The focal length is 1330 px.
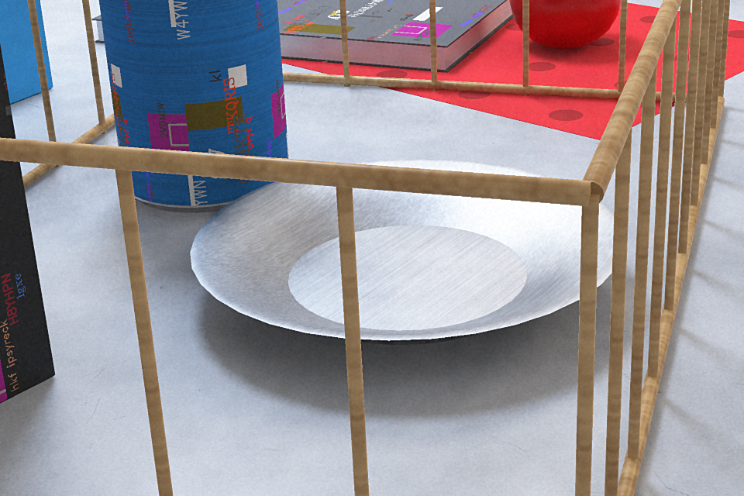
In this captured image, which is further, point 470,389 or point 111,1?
point 111,1

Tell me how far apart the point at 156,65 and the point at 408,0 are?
30.9cm

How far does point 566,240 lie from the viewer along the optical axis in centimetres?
49.5

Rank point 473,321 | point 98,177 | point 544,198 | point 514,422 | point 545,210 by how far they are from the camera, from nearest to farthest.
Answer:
point 544,198 → point 514,422 → point 473,321 → point 545,210 → point 98,177

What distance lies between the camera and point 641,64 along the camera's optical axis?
310 millimetres

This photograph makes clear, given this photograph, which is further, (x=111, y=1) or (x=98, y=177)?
(x=98, y=177)

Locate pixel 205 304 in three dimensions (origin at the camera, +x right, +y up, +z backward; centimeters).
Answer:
(-6.1, -2.1, -48.6)

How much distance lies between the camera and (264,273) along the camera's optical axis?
0.489m

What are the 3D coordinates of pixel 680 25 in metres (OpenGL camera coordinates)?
(0.096, 0.069, -0.414)

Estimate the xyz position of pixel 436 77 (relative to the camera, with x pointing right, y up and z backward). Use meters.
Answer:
(0.034, 0.089, -0.697)

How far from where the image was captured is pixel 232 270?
0.479 meters

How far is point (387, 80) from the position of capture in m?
0.705

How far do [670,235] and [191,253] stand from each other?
0.557ft

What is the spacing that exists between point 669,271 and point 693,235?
0.226ft

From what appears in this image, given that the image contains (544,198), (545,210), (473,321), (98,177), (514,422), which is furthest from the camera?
(98,177)

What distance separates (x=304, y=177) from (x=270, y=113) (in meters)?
0.305

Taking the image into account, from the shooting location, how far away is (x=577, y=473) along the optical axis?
27.3 centimetres

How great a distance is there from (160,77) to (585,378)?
1.042 ft

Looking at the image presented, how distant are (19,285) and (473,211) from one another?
7.46 inches

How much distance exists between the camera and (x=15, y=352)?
428mm

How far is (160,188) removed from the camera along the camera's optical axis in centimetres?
56.0

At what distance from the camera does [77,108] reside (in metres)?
0.701

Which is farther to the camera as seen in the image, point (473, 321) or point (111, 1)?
point (111, 1)
